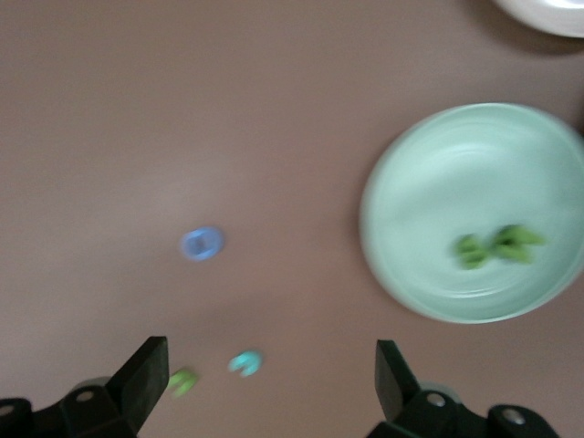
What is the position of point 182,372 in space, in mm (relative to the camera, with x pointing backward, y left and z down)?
(-369, 117, 157)

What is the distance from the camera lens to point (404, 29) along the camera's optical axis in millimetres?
302

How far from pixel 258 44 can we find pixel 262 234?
0.17 metres

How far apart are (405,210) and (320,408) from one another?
0.22 m

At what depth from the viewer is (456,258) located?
0.33m

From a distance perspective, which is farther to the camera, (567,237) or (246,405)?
(246,405)

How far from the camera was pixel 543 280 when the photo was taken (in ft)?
1.07

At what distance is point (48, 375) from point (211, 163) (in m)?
0.29

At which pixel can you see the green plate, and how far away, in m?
(437, 172), 0.315 m

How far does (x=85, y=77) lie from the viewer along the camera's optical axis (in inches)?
12.74

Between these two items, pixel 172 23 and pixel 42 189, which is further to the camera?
pixel 42 189

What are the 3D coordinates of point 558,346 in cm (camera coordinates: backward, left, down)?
(-33.9, -25.5, 11.9)

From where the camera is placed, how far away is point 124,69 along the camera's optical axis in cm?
32.2

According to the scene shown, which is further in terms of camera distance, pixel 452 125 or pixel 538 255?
pixel 538 255

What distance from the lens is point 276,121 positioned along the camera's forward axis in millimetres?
321

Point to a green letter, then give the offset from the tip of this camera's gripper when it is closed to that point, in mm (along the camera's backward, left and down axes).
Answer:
(182,381), offset (-206, 108, 105)

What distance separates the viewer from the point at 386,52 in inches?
12.05

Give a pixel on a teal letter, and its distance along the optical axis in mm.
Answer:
[244, 364], 363 mm

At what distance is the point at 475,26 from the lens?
298 millimetres

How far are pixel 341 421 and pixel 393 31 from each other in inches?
14.92
